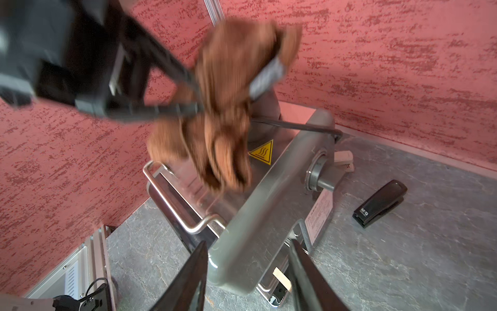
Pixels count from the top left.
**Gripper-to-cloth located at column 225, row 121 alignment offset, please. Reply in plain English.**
1.7 cm to the left and 4.6 cm up in the gripper's frame.

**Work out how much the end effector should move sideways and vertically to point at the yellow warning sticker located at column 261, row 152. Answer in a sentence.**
1.6 cm to the right and 0.3 cm up should do it.

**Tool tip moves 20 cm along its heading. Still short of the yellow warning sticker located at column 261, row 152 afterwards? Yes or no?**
no

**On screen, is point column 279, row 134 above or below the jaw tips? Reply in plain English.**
Point column 279, row 134 appears above the jaw tips in the photo.

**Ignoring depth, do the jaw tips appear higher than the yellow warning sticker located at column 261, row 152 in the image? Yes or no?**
No.

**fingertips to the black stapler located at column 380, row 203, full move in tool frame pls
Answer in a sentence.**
It's 25.5 cm to the right, 14.1 cm down and 19.6 cm forward.

